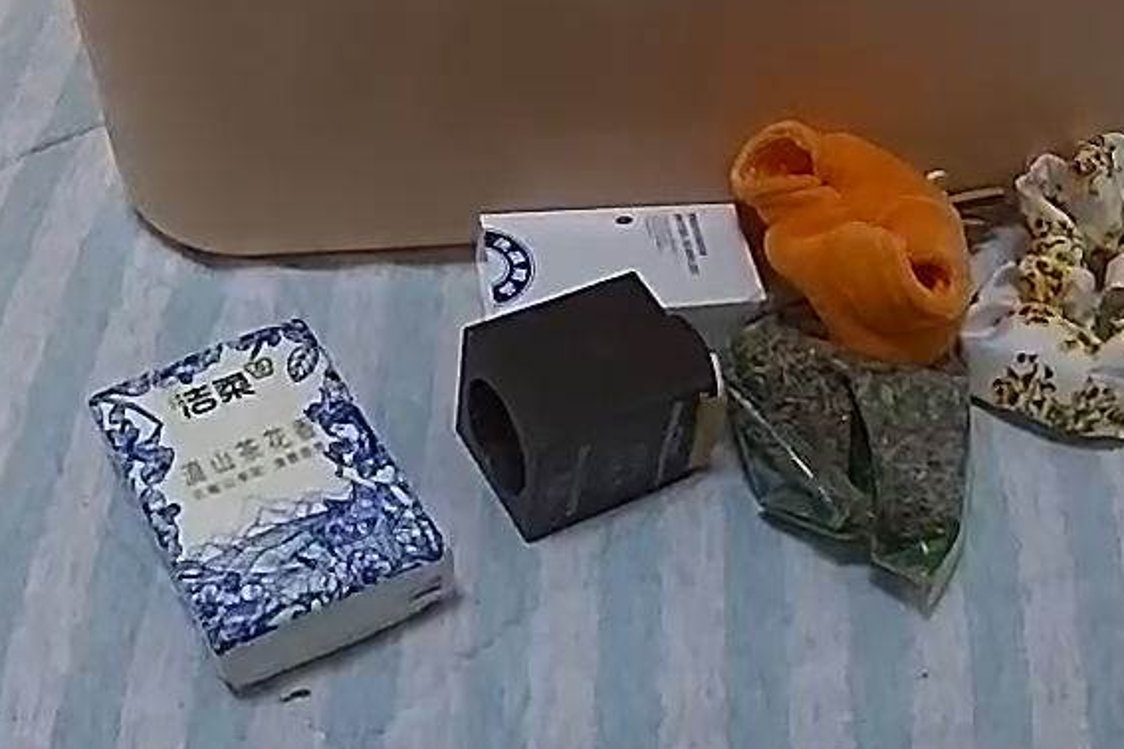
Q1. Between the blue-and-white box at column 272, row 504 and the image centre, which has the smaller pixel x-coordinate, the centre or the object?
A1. the object

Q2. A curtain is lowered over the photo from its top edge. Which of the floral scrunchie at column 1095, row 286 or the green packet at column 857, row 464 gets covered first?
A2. the floral scrunchie

